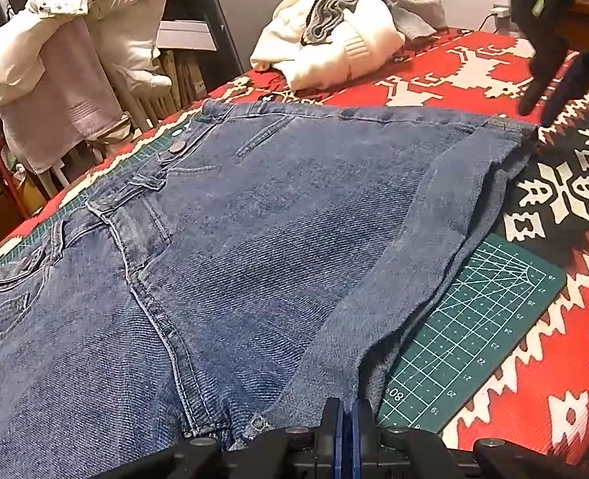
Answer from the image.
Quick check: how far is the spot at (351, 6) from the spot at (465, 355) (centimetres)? 38.5 cm
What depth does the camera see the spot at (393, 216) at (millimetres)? 232 mm
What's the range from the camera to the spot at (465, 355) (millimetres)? 166 mm
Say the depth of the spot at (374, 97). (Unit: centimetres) 38.3 cm
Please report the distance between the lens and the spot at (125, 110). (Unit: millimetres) 1050 mm
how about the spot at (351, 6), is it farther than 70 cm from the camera no
